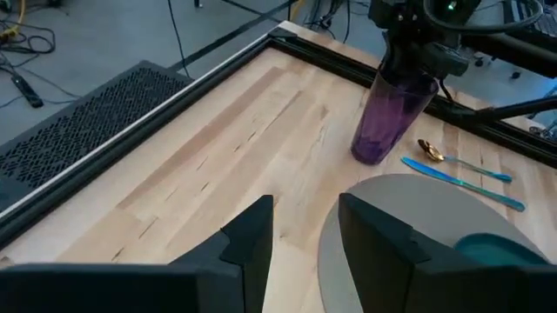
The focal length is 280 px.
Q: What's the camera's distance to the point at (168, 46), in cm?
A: 214.5 centimetres
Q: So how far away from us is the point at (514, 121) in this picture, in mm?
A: 692 millimetres
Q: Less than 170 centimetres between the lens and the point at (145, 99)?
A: Yes
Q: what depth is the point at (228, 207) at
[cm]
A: 39.6 centimetres
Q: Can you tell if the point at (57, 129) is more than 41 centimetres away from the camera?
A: Yes
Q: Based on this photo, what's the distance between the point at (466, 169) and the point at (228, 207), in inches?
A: 18.4 inches
